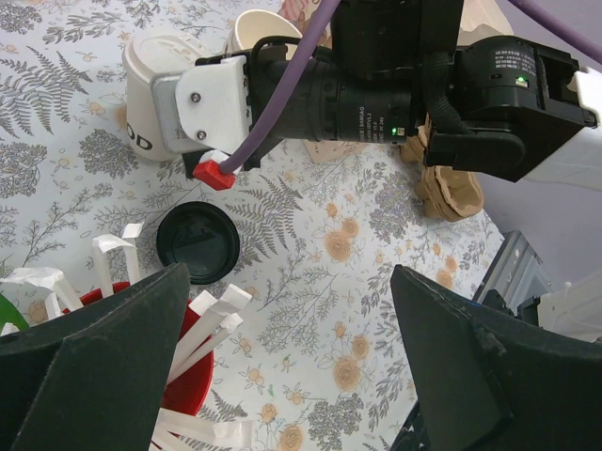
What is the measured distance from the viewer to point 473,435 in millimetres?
83

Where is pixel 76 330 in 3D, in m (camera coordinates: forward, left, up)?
(0.080, 0.048, -0.022)

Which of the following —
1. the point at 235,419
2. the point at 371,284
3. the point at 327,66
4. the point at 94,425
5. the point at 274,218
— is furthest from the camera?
the point at 371,284

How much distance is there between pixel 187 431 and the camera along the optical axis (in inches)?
8.22

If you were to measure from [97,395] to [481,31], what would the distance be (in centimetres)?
44.4

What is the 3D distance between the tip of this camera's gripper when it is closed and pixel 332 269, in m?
0.371

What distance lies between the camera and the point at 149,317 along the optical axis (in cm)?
10.9

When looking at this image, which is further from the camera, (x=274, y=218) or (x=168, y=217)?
(x=274, y=218)

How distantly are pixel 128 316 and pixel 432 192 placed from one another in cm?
59.2

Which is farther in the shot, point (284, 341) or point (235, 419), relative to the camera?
point (284, 341)

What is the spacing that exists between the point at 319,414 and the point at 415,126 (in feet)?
1.143

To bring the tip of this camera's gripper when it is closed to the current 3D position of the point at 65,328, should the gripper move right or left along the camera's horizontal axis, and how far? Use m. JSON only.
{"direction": "left", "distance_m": 0.049}

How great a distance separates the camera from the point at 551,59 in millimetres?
222

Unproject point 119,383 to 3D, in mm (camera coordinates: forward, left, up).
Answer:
(91, 43, -39)

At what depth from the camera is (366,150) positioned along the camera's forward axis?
0.636m

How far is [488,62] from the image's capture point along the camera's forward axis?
21.8 centimetres

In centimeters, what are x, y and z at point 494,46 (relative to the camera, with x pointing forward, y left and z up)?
(22.3, -12.3, 11.2)

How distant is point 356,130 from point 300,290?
0.273 meters

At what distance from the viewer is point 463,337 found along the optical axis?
0.088 metres

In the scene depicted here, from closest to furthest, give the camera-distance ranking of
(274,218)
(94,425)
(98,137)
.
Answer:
(94,425), (98,137), (274,218)

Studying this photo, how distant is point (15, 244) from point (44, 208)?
4.4 centimetres

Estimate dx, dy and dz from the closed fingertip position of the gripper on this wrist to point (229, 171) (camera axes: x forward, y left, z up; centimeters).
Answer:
(4.4, 3.2, 4.8)

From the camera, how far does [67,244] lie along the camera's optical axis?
14.30 inches

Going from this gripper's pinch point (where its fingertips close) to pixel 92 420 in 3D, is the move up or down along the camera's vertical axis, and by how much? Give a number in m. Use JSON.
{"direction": "down", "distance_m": 0.024}

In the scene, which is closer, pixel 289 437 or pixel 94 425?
pixel 94 425

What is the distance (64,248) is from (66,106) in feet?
0.543

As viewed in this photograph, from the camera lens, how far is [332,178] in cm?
57.2
